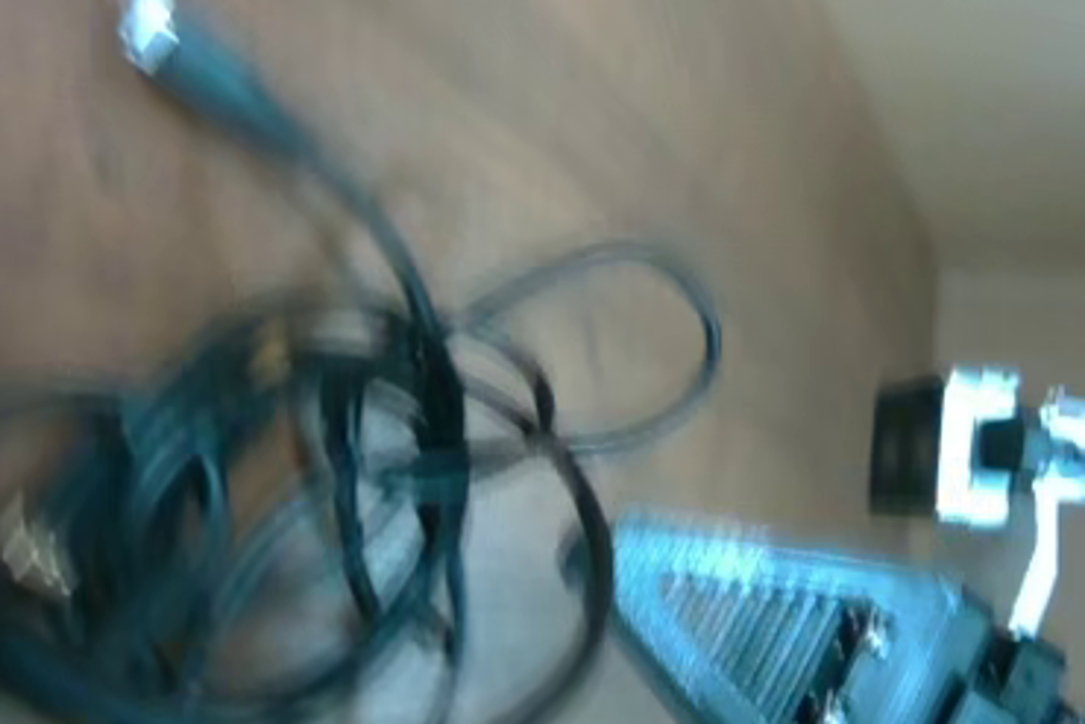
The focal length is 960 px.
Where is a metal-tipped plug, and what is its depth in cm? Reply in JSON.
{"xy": [177, 51], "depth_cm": 21.1}
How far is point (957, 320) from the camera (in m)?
1.049
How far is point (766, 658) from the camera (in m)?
0.217
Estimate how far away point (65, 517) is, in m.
0.197
